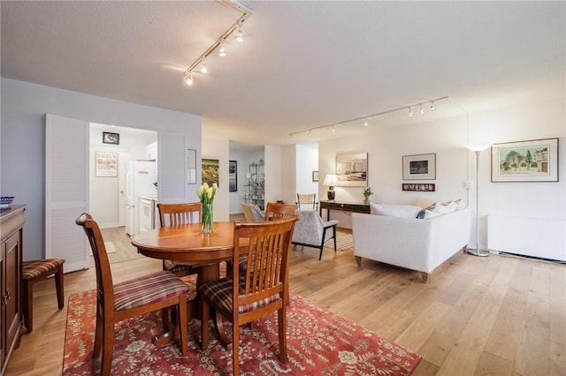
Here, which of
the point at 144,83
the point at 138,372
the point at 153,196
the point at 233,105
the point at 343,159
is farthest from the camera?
the point at 343,159

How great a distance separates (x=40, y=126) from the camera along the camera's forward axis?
3.12 m

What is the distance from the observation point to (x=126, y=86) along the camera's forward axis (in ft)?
10.3

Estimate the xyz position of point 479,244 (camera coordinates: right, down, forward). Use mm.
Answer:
(3392, 983, 4273)

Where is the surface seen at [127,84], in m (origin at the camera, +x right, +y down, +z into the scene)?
(-1.92, -1.29, 3.07)

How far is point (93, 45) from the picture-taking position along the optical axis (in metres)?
2.19

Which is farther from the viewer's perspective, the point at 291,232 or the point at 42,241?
the point at 42,241

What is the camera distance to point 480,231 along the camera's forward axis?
14.0ft

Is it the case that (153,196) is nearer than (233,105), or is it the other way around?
(233,105)

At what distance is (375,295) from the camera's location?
102 inches

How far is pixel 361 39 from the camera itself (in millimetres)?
2080

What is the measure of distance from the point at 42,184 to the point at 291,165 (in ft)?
19.8

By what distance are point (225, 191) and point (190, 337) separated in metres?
5.23

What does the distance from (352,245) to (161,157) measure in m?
3.68

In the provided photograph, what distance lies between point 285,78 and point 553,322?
339 cm

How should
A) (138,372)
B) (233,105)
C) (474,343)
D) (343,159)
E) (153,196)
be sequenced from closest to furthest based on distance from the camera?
(138,372) < (474,343) < (233,105) < (153,196) < (343,159)

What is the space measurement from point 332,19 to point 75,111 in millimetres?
3539

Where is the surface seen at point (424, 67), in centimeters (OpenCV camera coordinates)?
(148, -127, 260)

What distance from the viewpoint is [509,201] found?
13.1 ft

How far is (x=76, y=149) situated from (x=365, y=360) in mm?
4020

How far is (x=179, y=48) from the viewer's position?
224 cm

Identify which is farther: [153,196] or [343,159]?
[343,159]

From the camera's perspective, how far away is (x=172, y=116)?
13.9 feet
